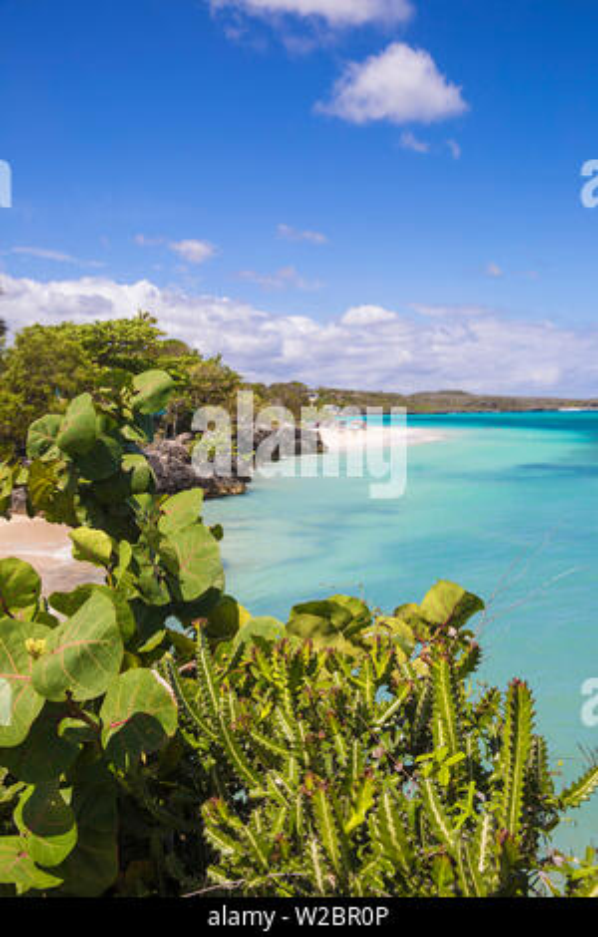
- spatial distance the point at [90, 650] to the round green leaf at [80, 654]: 0.6 inches.
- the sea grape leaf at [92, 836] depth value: 46.1 inches.
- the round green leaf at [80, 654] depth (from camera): 44.3 inches.
